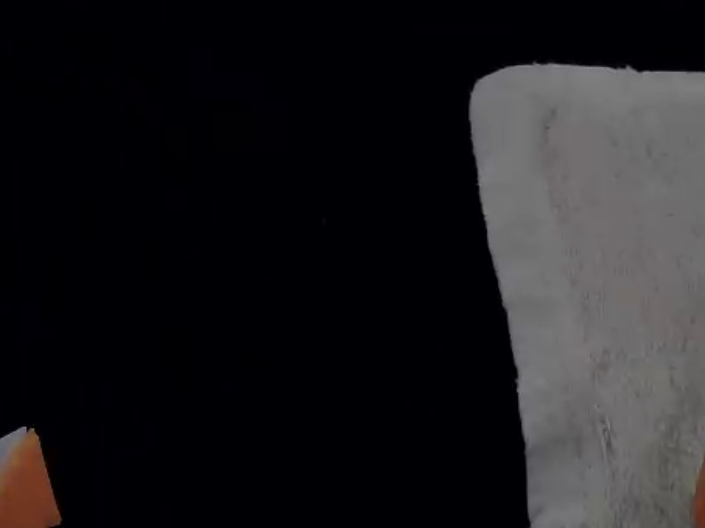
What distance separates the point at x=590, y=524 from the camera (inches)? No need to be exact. Roughly 7 inches.
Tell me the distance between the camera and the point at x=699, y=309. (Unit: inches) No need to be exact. I'd say 8 inches.
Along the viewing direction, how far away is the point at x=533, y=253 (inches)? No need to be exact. Looks like 9 inches.
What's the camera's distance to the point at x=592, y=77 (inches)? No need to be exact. About 10 inches.
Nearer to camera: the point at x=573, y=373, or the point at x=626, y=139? That's the point at x=573, y=373.
